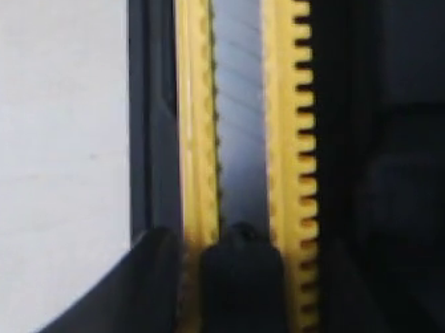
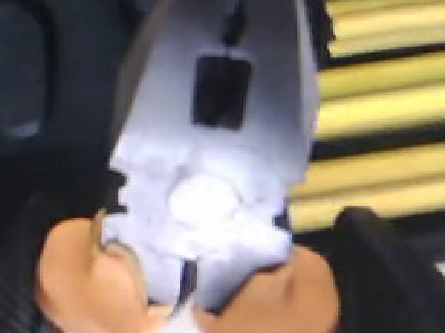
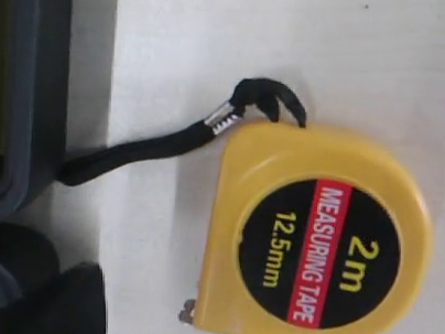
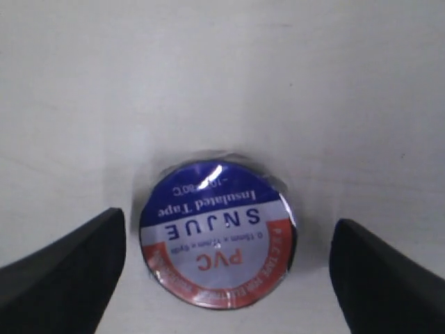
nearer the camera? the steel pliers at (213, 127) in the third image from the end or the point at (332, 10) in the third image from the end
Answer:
The steel pliers at (213, 127) in the third image from the end.
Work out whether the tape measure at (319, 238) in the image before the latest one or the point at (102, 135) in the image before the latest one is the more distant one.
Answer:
The point at (102, 135) in the image before the latest one.
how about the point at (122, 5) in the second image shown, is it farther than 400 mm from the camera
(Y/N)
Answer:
N.
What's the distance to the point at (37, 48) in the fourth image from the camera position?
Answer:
127 mm.
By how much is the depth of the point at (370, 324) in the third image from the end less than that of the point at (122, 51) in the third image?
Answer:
48 mm.
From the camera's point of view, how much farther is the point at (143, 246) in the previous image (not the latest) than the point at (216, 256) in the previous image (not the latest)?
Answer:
25 mm.
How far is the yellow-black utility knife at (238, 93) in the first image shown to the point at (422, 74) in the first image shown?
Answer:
48 mm.
